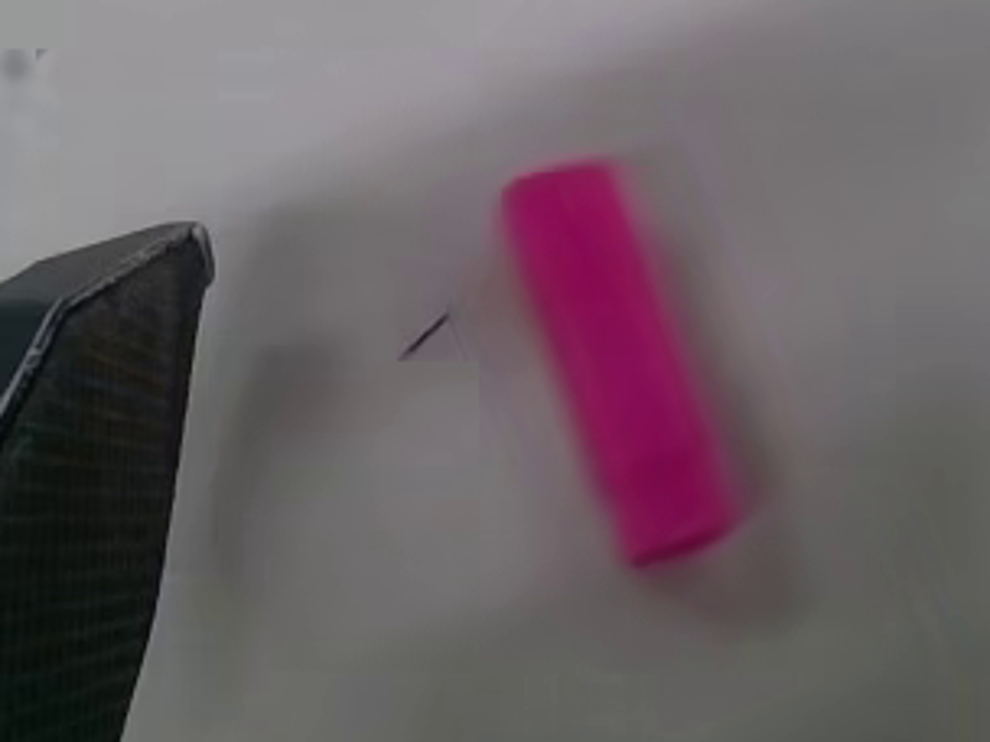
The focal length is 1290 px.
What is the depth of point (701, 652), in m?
0.101
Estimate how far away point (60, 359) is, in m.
0.073
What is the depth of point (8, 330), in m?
0.074
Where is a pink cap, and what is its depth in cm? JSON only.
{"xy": [617, 366], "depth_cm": 10.9}
